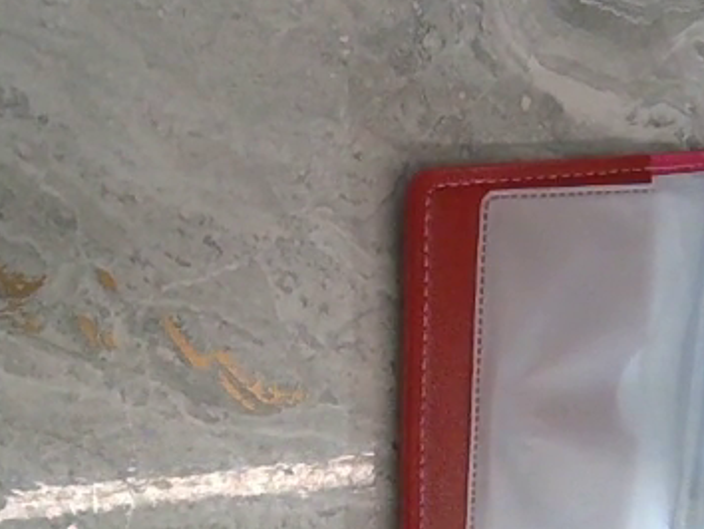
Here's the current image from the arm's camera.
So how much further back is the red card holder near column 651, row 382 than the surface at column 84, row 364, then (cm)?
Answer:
4.7cm
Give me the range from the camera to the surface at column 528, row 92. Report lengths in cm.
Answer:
16.0cm
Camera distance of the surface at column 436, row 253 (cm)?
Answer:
15.2cm
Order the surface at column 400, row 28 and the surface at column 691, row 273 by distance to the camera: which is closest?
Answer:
the surface at column 400, row 28
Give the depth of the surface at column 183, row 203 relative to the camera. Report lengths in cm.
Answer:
13.5cm
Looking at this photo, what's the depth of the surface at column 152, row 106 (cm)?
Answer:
13.0cm
